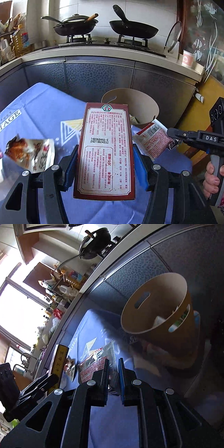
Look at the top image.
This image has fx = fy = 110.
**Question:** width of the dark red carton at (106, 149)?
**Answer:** 5.5 centimetres

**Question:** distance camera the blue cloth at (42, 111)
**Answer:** 26.3 centimetres

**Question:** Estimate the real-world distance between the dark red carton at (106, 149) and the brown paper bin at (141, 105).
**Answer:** 38.1 centimetres

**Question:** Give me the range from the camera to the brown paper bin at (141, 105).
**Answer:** 44.0 centimetres

